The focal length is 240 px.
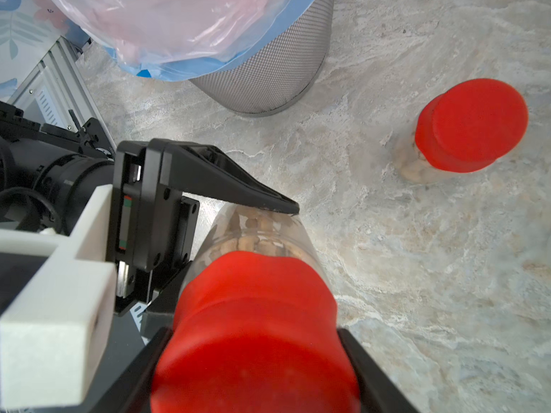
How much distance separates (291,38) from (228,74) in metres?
0.073

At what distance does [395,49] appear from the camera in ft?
1.137

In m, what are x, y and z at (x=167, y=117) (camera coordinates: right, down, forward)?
(-0.201, -0.153, 0.427)

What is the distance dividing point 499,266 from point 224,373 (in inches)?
15.01

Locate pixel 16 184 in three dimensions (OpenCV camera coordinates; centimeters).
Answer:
(-14.5, -1.1, 12.3)

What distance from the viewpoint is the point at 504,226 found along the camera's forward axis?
0.315 metres

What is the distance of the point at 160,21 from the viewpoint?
154mm

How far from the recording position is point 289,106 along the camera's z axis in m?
0.374

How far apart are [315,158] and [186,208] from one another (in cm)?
24.4

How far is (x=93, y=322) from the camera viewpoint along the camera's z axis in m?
0.066

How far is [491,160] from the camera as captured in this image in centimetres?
21.4

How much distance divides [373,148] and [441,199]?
106 millimetres

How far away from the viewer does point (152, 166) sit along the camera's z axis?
4.52 inches

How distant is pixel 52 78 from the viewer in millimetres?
496

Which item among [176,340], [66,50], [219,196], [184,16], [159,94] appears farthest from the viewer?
[66,50]

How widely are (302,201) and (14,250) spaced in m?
0.322

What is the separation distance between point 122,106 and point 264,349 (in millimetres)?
537

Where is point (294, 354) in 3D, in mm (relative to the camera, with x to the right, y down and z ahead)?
(5, 36, 64)

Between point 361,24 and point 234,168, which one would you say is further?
point 361,24

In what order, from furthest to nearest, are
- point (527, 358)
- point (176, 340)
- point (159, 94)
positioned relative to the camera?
point (159, 94) > point (527, 358) > point (176, 340)

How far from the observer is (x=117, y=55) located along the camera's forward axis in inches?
7.45

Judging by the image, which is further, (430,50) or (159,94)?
(159,94)

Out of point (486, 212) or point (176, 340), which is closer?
point (176, 340)
